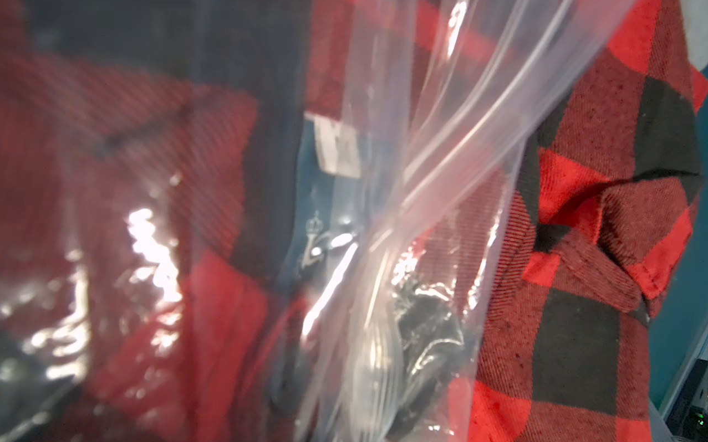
How far back from the lens is point column 340, row 421? Its depth is about 8.7 centimeters.
How far back from the lens is point column 601, row 282? Its depth is about 14.5 centimeters.
How far back from the lens is point column 153, row 16? Its depth is about 5.6 centimeters.
How far back from the lens is point column 604, row 124? Its depth is about 13.7 centimeters.
